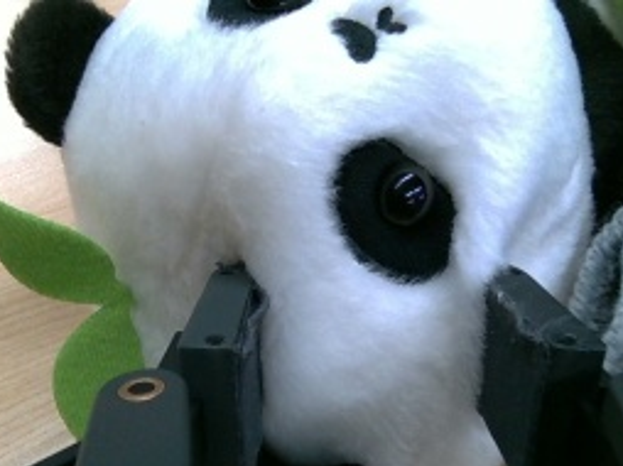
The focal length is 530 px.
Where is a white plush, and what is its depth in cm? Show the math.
Position in the image: (221, 114)
Opposite edges: (101, 244), (584, 244)
Size in pixels = 584 - 101 = 483 px
Actual size: about 9.8 cm
Depth = focal length * actual size / size in pixels = 530 * 9.8 / 483 = 10.8 cm
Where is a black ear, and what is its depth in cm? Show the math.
Position in the image: (60, 28)
Opposite edges: (8, 46), (83, 78)
Size in pixels = sqrt((83 - 8)^2 + (78 - 46)^2) = 82 px
Actual size: about 1.5 cm
Depth = focal length * actual size / size in pixels = 530 * 1.5 / 82 = 9.7 cm
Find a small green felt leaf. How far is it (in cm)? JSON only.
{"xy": [60, 263], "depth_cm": 12.1}
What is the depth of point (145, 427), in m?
0.064
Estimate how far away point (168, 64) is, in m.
0.107
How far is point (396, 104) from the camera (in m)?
0.089
